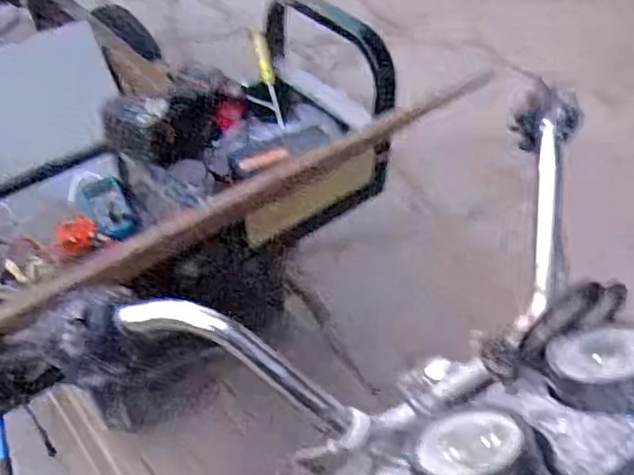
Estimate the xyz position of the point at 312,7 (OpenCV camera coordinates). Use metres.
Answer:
(-0.008, -0.376, 1.038)

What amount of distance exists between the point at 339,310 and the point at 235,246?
3.057 ft

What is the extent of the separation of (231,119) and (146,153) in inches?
7.30

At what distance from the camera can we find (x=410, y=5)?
2.494 m

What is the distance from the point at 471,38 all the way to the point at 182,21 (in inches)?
44.84

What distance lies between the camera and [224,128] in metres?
1.166

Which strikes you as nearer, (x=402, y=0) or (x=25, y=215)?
(x=25, y=215)

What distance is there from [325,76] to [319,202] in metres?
1.232

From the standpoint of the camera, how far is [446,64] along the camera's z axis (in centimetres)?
258.0

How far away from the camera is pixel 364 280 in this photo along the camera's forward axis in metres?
1.892

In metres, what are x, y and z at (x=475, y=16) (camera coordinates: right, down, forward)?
(0.613, -0.854, 2.458)

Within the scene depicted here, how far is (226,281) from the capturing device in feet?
3.379

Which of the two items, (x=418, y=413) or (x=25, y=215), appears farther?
(x=25, y=215)

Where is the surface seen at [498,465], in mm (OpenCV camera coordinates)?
(114, 143, 399)

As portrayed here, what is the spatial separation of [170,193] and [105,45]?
0.630 metres

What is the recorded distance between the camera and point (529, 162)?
5.676ft

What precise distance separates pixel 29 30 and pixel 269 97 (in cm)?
137.9

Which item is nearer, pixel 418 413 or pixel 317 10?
pixel 418 413

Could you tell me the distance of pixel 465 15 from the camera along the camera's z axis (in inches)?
97.37

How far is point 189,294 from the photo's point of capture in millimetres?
1003

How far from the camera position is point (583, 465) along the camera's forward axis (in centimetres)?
40.2

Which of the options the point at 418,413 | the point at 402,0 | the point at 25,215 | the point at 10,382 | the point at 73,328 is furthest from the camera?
the point at 402,0

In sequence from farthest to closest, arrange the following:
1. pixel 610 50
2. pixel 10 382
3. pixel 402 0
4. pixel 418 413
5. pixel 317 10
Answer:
pixel 402 0, pixel 610 50, pixel 317 10, pixel 10 382, pixel 418 413
